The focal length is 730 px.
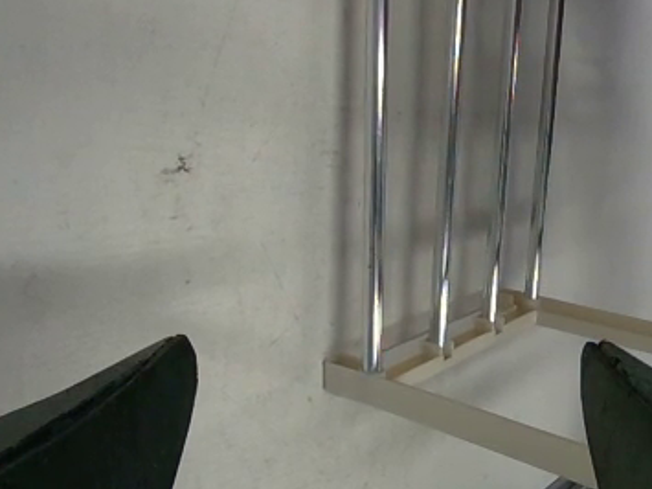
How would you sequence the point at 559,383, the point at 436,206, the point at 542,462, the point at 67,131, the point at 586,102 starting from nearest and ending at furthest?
1. the point at 67,131
2. the point at 542,462
3. the point at 436,206
4. the point at 586,102
5. the point at 559,383

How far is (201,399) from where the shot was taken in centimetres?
30.8

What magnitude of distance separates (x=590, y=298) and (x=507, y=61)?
0.970ft

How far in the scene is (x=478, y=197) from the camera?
1.484ft

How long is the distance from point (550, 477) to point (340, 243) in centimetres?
40.3

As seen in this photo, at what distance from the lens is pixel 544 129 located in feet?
1.495

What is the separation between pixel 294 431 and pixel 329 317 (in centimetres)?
5.8

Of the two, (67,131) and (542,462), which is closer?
(67,131)

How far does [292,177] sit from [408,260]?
0.352 feet

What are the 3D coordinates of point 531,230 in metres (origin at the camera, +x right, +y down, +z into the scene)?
(0.138, -0.009, 0.472)

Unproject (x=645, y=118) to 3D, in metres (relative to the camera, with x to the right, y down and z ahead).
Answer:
(0.309, -0.122, 0.671)

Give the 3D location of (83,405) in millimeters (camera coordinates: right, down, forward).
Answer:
(-35, 23, 108)

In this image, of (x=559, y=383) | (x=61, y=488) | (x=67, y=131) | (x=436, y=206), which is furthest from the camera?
(x=559, y=383)

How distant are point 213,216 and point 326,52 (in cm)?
9.3

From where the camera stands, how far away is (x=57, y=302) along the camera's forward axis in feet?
0.832

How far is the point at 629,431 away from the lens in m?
0.112

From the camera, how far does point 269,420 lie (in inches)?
13.43

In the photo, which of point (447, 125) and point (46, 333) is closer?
point (46, 333)

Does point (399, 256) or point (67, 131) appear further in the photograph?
point (399, 256)

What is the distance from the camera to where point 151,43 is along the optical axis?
0.869ft

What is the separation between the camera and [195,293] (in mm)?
297

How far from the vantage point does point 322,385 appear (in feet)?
1.202

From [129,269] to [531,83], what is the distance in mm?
318
